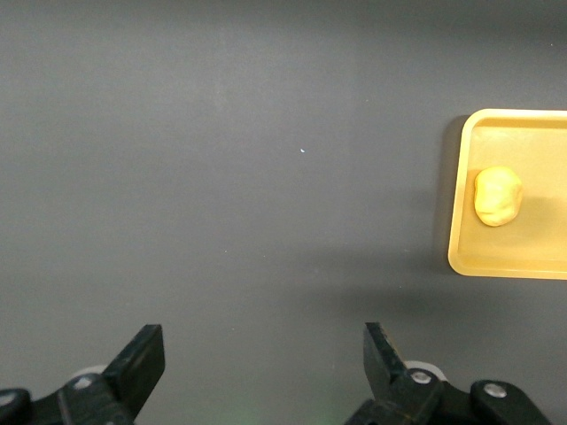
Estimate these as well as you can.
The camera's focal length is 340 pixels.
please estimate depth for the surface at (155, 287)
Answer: about 61.5 cm
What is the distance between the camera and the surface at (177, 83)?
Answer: about 55.2 cm
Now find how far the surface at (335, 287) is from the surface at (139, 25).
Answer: about 53.6 cm
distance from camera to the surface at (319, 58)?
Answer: about 53.7 cm
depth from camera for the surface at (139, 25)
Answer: about 53.8 cm
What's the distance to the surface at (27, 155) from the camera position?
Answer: about 58.1 cm
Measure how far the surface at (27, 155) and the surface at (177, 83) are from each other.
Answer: about 29.0 cm
